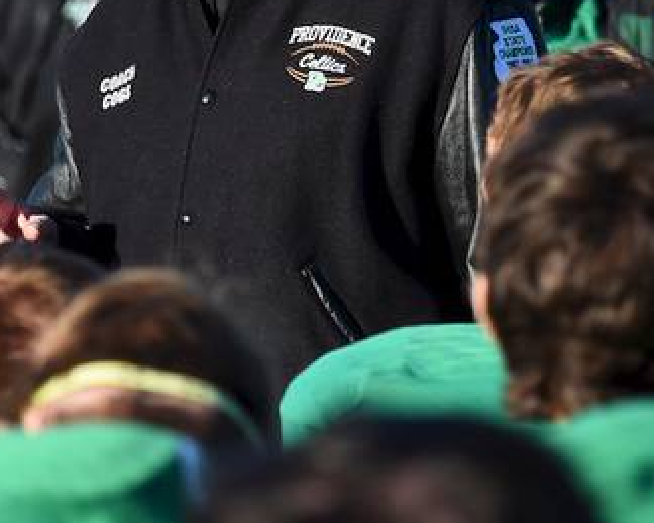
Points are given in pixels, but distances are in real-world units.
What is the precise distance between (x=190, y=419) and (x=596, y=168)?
32.6 inches

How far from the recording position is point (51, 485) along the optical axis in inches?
188

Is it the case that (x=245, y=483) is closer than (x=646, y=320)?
Yes

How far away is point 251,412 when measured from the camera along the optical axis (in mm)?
5714

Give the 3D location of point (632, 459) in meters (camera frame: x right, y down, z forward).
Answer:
(0.25, 0.16, 4.85)

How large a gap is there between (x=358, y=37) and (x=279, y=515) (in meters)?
6.32

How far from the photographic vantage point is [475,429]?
3.82 m

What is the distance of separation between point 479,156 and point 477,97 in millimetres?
131

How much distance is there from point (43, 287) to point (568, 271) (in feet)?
3.39

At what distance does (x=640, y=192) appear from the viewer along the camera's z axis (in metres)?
6.06

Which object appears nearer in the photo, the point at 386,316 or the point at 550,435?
the point at 550,435

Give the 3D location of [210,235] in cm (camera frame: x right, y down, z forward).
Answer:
(-19, -4, 995)

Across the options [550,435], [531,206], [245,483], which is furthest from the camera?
[531,206]

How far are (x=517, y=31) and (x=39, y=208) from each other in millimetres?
959

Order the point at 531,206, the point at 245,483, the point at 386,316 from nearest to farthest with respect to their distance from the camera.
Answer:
the point at 245,483
the point at 531,206
the point at 386,316

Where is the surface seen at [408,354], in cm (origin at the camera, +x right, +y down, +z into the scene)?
(10, 11, 715)

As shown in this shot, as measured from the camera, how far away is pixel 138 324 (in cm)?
559

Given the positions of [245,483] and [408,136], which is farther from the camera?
[408,136]

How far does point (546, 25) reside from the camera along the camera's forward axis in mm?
13633

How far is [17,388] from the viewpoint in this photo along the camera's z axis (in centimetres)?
651

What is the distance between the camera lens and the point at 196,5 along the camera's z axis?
10420mm

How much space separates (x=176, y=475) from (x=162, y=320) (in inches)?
26.0

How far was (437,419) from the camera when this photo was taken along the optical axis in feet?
12.7
